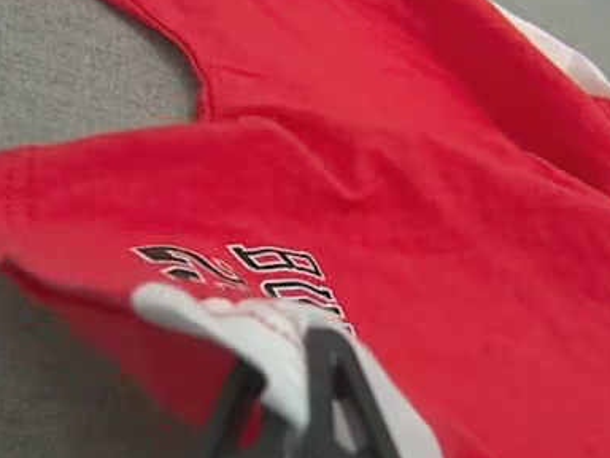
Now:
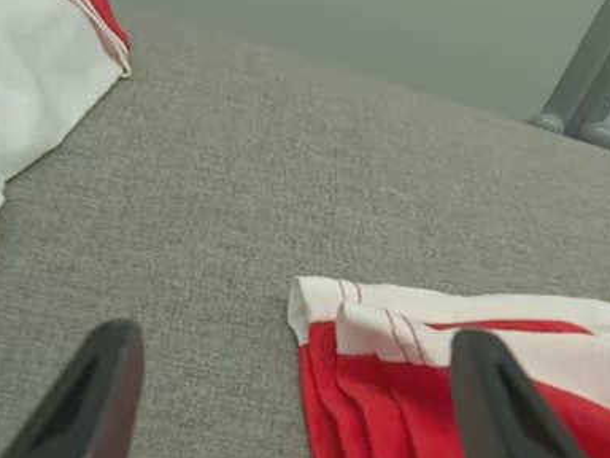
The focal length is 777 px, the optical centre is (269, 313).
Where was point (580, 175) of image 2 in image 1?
out of view
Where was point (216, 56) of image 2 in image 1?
out of view
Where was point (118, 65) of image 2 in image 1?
out of view
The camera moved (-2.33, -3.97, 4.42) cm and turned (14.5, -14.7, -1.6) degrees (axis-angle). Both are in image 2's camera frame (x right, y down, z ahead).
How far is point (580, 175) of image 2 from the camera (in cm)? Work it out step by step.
Match in image 1: out of view, so can't triangulate
Estimated depth ≈ 33.0 cm
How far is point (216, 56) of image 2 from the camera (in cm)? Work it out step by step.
Match in image 1: out of view, so can't triangulate
Estimated depth ≈ 31.9 cm
